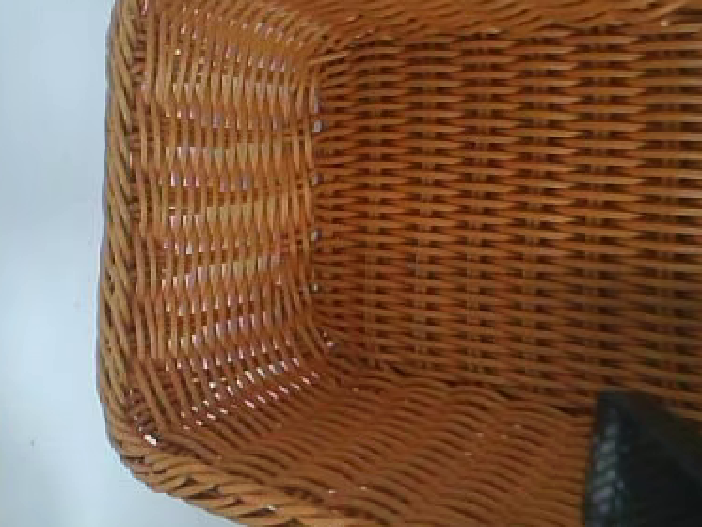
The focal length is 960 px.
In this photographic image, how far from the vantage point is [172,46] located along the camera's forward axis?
12.88 inches

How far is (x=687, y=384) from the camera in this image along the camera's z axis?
288 mm

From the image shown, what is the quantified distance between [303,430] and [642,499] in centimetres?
21.7

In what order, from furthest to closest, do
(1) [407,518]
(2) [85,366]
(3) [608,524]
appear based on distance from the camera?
(2) [85,366]
(1) [407,518]
(3) [608,524]

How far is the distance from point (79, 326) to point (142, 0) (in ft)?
0.726

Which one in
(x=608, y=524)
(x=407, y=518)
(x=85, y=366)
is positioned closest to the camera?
(x=608, y=524)

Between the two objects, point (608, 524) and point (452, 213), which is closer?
point (608, 524)

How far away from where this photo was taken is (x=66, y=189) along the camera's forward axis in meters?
0.497

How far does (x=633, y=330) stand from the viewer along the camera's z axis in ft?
0.970

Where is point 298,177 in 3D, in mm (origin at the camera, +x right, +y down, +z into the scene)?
(-20, -33, 373)

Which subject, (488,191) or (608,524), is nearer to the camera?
(608,524)

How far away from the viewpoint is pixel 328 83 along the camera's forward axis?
1.206 feet

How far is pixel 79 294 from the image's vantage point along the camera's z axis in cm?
48.9

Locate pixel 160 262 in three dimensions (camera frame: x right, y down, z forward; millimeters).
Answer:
(-66, 0, 331)

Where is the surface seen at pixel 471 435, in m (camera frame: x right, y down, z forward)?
(0.037, 0.052, 0.303)

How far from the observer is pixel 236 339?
1.163 feet

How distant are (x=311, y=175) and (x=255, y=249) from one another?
0.121 ft

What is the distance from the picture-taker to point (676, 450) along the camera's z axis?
0.345 ft

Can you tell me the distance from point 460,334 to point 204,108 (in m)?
0.120

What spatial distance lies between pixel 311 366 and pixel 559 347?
98 millimetres

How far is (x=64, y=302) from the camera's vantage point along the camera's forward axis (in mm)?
498

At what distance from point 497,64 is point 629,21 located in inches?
1.86

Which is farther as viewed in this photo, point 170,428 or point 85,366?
point 85,366
